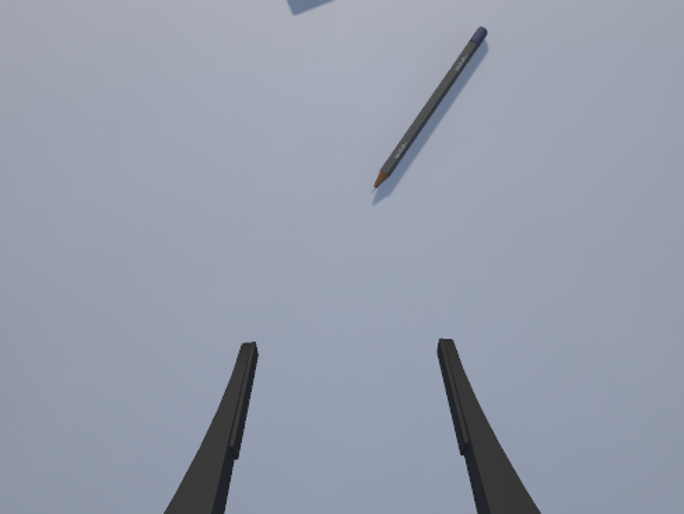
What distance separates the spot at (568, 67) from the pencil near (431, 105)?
97 millimeters
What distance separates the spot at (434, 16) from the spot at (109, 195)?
253 millimeters
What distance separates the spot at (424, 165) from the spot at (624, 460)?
209 millimeters
